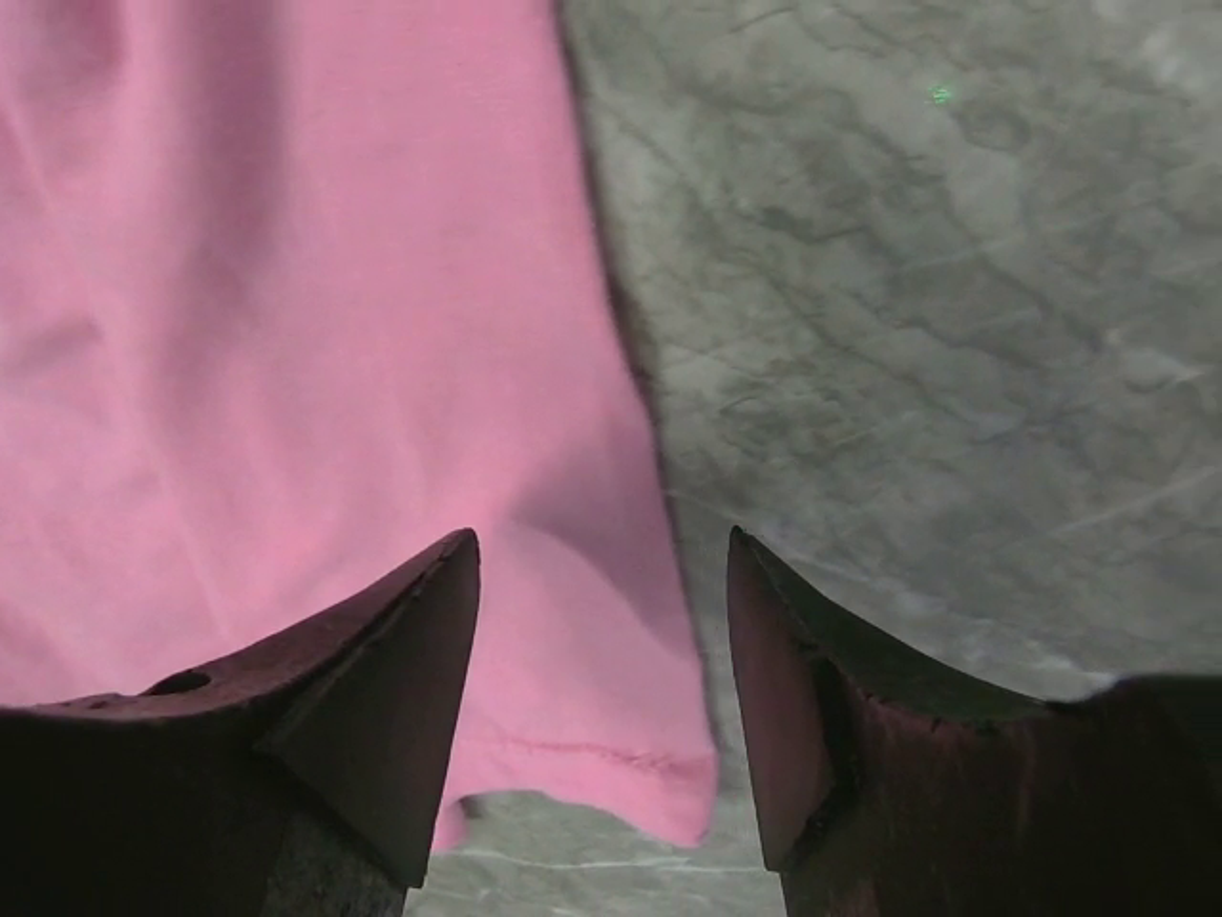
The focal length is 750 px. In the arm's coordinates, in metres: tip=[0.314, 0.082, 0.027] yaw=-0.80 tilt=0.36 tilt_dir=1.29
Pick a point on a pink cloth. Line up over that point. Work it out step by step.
Pink cloth: at (308, 335)
Going straight down, the gripper lands at: (615, 501)
Error right in the image ≈ -0.063 m
Error up in the image ≈ 0.034 m
Image right, in the arm's axes = (cos(yaw), sin(yaw)) = (cos(-0.80), sin(-0.80)) = (0.697, -0.717)
Image up, in the arm's axes = (-sin(yaw), cos(yaw)) = (0.717, 0.697)
Move = error right · image right + error up · image up = -0.063 · (0.697, -0.717) + 0.034 · (0.717, 0.697) = (-0.020, 0.069) m
Target = tip + move = (0.314, 0.082) + (-0.020, 0.069) = (0.294, 0.151) m
Distance to move = √((-0.020)² + 0.069²) = 0.072 m
Lined up already (within 0.02 m)? 0.072 ≥ 0.02, so no
